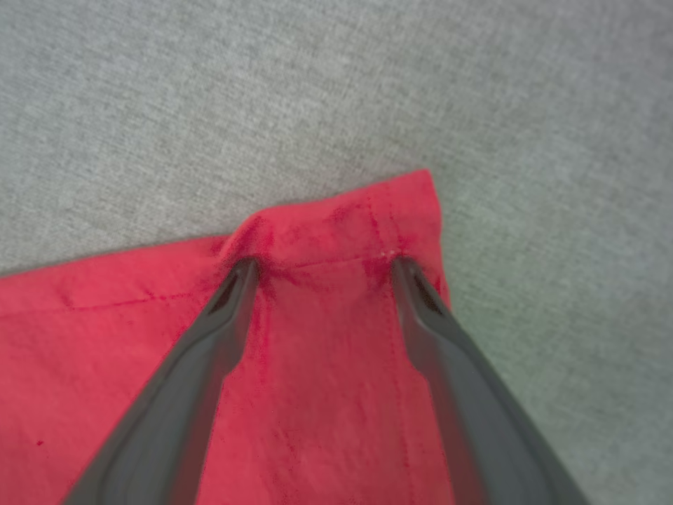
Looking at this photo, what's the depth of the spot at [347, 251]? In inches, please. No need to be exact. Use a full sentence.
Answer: The spot at [347, 251] appears at a camera distance of 4 in.
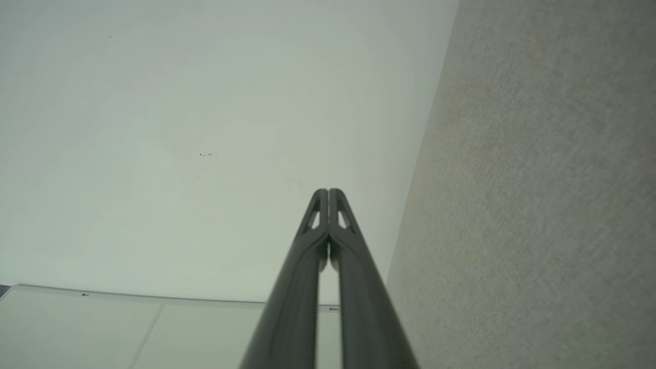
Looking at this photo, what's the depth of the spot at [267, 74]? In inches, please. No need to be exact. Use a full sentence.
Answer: The spot at [267, 74] appears at a camera distance of 21 in.
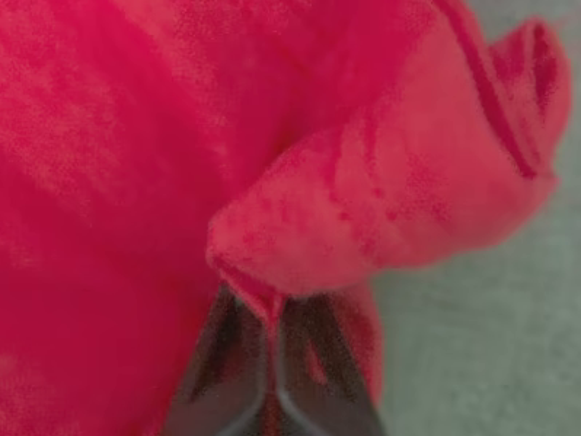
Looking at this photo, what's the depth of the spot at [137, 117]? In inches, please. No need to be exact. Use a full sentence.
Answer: The spot at [137, 117] appears at a camera distance of 4 in.
